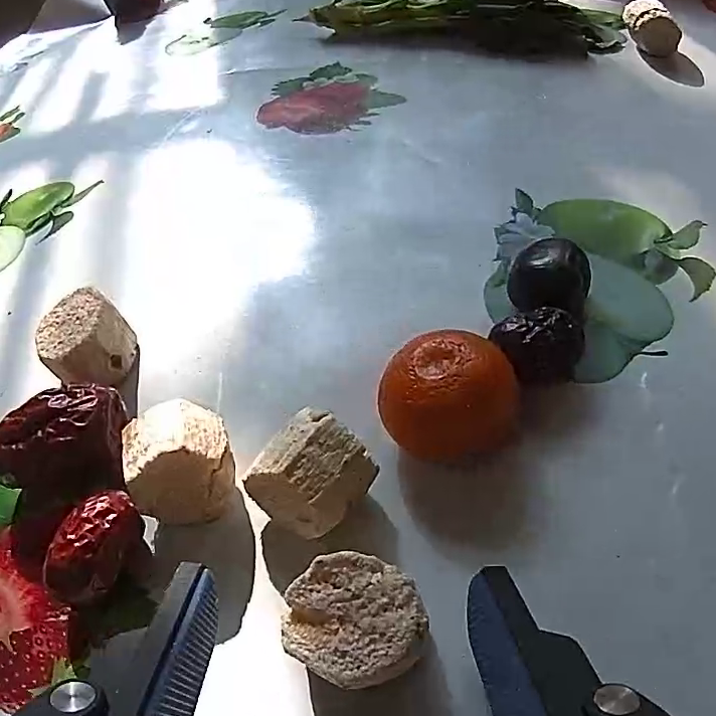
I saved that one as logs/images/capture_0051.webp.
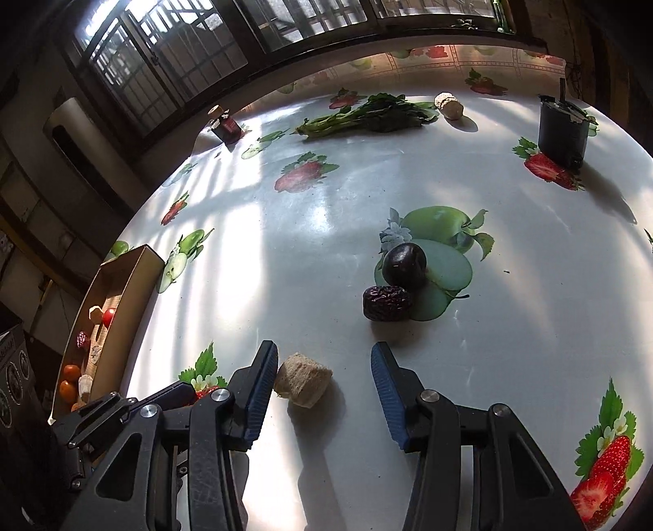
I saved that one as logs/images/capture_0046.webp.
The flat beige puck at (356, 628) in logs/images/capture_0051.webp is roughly 2.8 cm across.
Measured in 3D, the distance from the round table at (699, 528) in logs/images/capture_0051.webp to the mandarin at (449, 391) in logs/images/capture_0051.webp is 7.1 cm.
